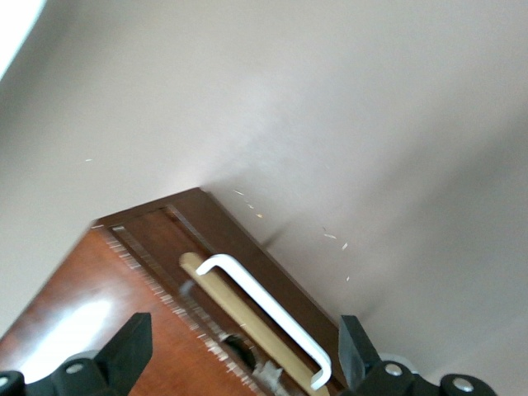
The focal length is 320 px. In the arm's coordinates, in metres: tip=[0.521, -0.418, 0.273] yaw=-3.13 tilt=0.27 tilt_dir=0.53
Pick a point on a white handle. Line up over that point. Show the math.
White handle: pixel (224, 261)
Going straight down, the gripper lands at: (307, 201)
Offset right in the image ≈ -0.061 m
Offset up in the image ≈ -0.025 m
Image right, in the arm's axes = (cos(yaw), sin(yaw)) = (cos(-3.13), sin(-3.13)) = (-1.000, -0.012)
Image up, in the arm's axes = (-sin(yaw), cos(yaw)) = (0.012, -1.000)
Move = offset right × image right + offset up × image up = -0.061 × (-1.000, -0.012) + (-0.025) × (0.012, -1.000) = (0.061, 0.026) m
New position = tip + move = (0.521, -0.418) + (0.061, 0.026) = (0.582, -0.392) m
Distance to move = √(0.061² + 0.026²) = 0.066 m
Lined up already (within 0.02 m)? 0.066 ≥ 0.02, so no
